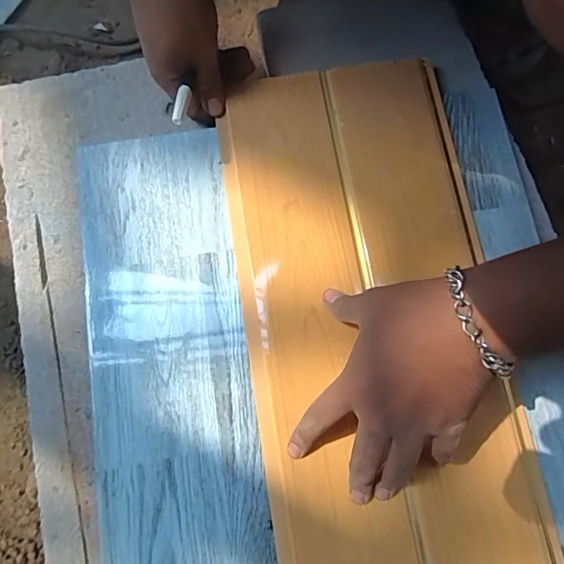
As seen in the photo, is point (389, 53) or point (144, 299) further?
point (389, 53)

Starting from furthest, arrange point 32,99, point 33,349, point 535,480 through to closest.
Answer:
point 32,99
point 33,349
point 535,480

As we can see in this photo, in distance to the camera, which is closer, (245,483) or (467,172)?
(245,483)

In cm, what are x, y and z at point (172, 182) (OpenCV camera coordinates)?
(-9.7, -8.9, 40.5)

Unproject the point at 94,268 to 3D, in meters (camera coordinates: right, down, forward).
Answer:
(-0.159, -0.011, 0.391)

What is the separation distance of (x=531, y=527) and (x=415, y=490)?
0.297 ft

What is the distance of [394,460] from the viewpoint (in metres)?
0.29

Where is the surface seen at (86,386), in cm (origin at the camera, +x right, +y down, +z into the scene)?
(-16.0, 8.6, 37.7)

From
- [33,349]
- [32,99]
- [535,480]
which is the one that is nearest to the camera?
[535,480]

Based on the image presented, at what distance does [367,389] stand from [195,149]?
0.881ft

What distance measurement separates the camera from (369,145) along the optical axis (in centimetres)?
40.1

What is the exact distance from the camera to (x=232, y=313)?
373mm

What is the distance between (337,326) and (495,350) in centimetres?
14.3

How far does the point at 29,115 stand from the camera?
44.5cm

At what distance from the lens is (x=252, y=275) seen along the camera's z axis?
375 millimetres

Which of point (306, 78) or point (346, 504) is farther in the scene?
point (306, 78)

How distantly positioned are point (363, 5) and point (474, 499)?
463 millimetres

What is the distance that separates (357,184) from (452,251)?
0.10 meters

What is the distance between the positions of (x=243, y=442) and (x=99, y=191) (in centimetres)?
25.2

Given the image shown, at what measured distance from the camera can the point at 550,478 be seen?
0.33 m

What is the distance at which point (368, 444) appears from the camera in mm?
282

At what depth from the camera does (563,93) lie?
1.617 feet

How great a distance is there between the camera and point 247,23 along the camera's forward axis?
21.25 inches
